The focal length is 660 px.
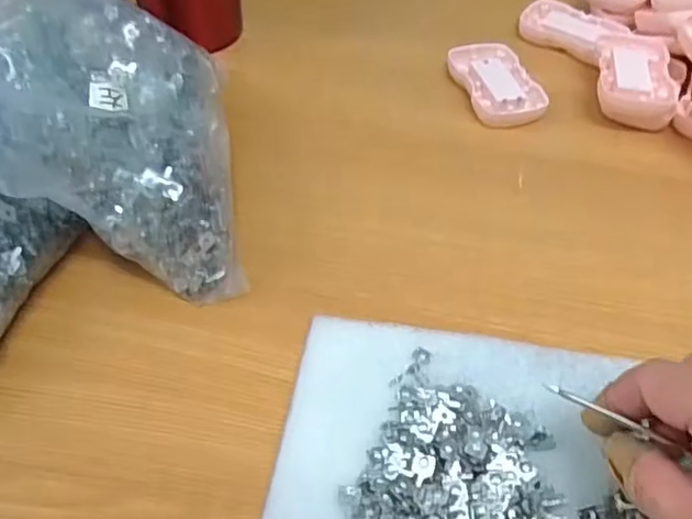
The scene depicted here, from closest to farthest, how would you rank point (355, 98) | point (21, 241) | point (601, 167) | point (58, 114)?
1. point (21, 241)
2. point (58, 114)
3. point (601, 167)
4. point (355, 98)

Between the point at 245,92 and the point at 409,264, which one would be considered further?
the point at 245,92

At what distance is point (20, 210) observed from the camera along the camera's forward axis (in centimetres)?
35.1

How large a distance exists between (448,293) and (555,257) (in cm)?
7.6

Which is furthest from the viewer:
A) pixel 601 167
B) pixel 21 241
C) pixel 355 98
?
pixel 355 98

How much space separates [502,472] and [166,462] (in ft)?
0.523

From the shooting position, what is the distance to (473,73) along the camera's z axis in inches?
20.64

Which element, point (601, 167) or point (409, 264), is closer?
point (409, 264)

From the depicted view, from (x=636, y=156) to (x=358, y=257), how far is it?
0.229m

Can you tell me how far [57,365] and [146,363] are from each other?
0.047 metres

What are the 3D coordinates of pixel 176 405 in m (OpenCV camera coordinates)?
(-0.086, 0.074, 0.334)

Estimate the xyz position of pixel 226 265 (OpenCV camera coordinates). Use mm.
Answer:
(-68, 3, 374)

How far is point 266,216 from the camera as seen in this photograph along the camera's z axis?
16.20 inches

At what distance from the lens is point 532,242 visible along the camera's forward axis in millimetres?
419

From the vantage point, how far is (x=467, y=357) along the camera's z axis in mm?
353

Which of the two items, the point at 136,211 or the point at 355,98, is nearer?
the point at 136,211

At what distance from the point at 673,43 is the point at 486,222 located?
0.244m

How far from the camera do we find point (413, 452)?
1.017 feet

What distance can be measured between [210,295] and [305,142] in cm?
15.3

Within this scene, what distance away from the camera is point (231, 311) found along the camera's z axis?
1.218 feet

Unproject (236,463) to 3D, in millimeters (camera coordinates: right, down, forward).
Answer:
(-53, 99, 318)

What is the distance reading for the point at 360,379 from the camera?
0.336 metres

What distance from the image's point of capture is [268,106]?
1.622ft
